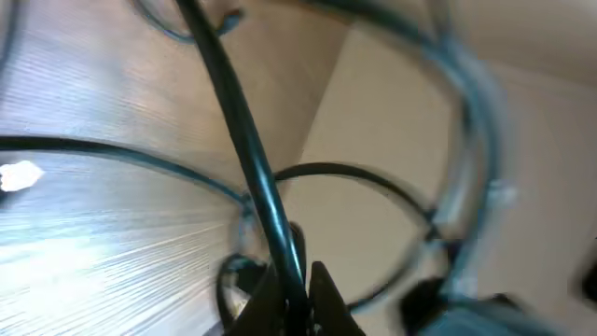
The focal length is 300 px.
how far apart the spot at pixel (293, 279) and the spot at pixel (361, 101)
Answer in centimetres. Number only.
71.8
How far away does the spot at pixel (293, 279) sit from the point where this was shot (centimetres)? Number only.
7.4
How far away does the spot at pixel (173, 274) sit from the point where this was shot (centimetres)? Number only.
42.5
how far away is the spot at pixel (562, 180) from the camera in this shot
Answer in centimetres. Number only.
63.9
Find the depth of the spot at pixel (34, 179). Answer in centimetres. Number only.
20.4
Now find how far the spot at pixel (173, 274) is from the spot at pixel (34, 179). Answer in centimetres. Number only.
26.3
